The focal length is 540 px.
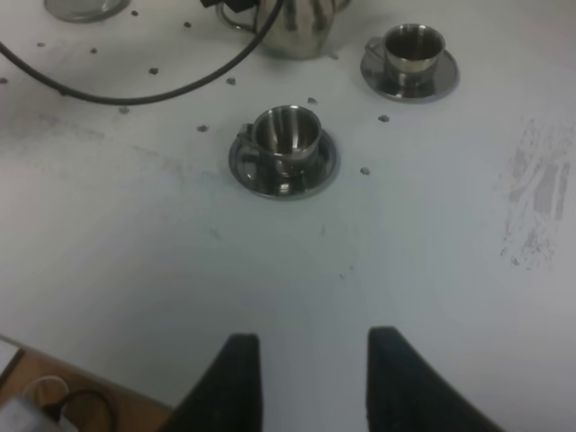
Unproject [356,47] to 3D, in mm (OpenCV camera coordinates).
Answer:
(75, -183, 577)

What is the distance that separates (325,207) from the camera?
448 millimetres

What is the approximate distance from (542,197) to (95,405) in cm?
37.1

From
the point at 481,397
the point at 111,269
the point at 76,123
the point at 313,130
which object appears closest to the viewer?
the point at 481,397

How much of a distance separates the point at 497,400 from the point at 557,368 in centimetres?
4.9

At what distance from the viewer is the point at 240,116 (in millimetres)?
518

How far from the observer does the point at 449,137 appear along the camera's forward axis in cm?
49.2

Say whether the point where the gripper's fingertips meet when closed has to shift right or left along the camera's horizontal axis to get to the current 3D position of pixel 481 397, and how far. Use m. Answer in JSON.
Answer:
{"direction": "right", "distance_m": 0.120}

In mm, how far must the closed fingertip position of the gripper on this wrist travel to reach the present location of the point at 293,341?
262

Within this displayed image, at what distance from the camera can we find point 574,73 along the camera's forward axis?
53.9 centimetres

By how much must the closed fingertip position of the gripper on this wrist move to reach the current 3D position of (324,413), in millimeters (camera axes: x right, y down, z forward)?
(20, 92, 226)

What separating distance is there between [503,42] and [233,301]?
40.3 cm

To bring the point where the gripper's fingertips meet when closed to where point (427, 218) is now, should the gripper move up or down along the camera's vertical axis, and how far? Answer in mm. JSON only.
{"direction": "up", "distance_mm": 32}

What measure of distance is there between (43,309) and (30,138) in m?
0.189

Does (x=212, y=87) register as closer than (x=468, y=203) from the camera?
No

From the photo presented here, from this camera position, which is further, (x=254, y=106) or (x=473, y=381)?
(x=254, y=106)

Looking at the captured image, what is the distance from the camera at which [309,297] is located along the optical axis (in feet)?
1.303

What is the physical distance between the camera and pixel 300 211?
44.5 cm

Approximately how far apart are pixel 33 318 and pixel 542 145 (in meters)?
0.438

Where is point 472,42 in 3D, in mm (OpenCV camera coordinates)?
(197, -186, 576)

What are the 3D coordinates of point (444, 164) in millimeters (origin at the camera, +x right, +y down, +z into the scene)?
(137, -48, 473)

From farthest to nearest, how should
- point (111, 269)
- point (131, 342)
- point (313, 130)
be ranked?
point (313, 130) > point (111, 269) > point (131, 342)

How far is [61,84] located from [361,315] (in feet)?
1.267

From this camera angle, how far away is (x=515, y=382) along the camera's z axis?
0.354 m

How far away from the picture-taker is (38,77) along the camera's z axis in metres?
0.559

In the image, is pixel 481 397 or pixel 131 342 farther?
pixel 131 342

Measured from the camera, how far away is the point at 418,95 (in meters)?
0.518
